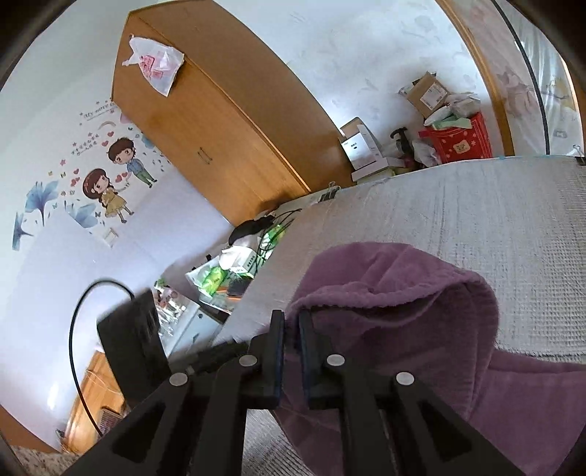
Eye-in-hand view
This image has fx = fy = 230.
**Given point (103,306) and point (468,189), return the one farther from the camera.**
point (103,306)

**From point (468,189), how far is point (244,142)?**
91.7 centimetres

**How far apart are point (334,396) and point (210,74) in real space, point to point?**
107.1 centimetres

